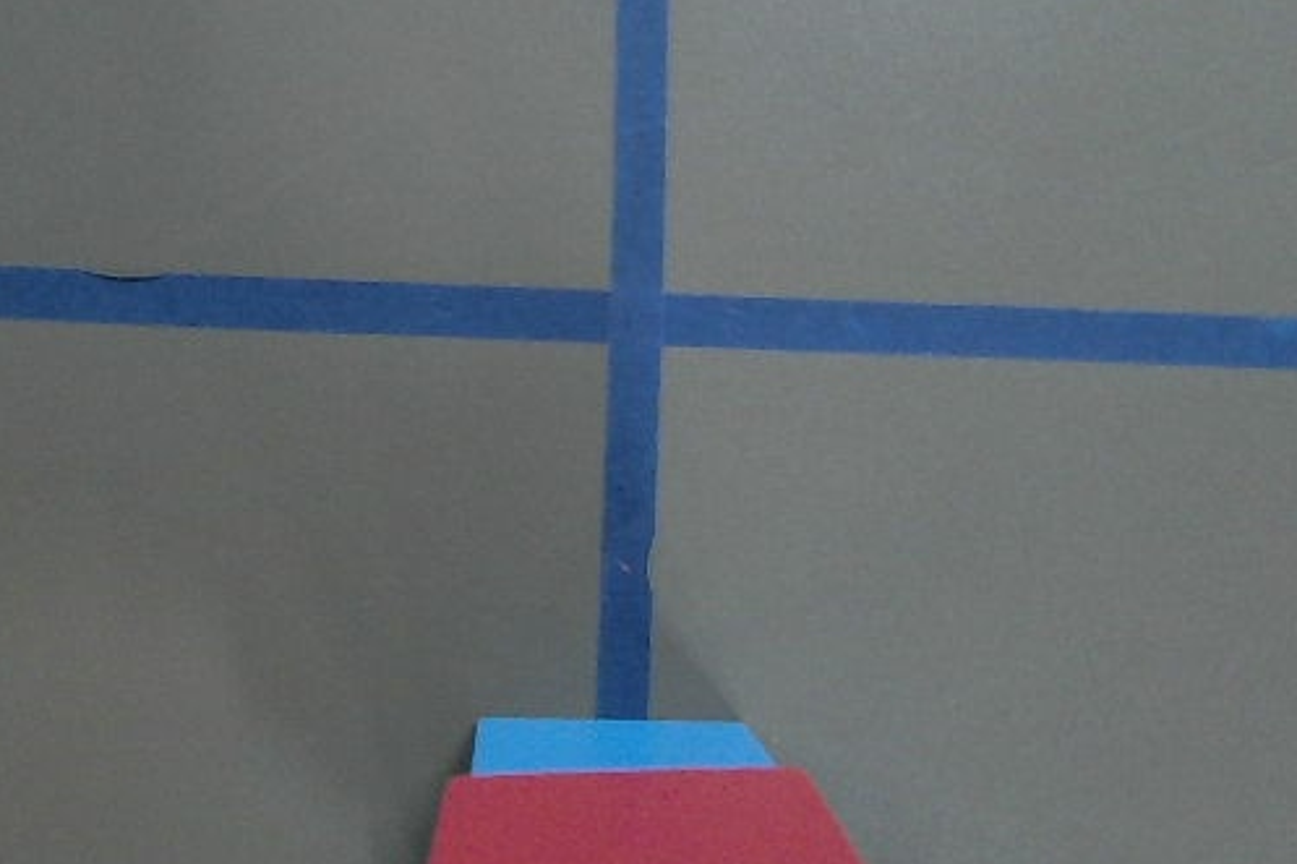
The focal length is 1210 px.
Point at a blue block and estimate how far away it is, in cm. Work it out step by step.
Pixel: (512, 747)
Endpoints: (476, 746), (763, 746)
Span in the image = 763 - 476 = 287 px
Real span ~ 5.1 cm
Distance = focal length * real span / span in the image = 1210 * 5.1 / 287 = 21.5 cm
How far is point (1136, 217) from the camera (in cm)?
23.5
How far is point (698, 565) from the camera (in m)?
0.229
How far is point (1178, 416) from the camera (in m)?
0.234
